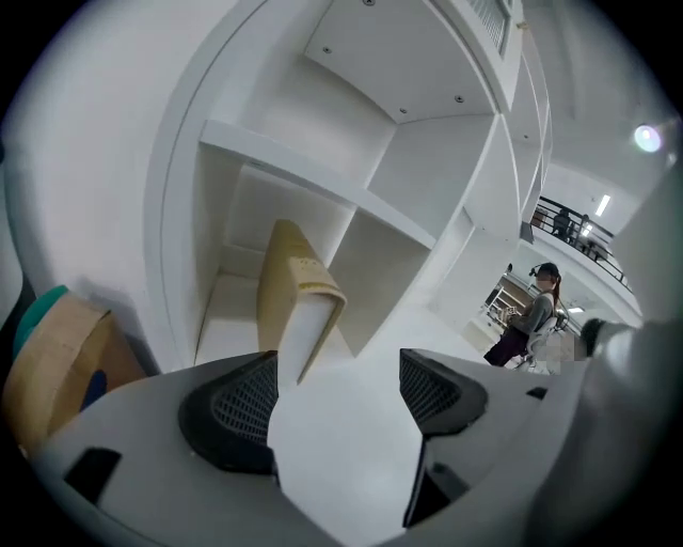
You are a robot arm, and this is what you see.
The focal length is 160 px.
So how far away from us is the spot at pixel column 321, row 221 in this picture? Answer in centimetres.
around 36.1cm
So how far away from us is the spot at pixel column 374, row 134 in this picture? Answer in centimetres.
around 29.1cm
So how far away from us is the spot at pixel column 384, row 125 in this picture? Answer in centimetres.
around 28.6cm
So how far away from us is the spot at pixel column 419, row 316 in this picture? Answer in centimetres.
around 62.9cm
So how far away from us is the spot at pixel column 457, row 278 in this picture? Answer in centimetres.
around 73.3cm
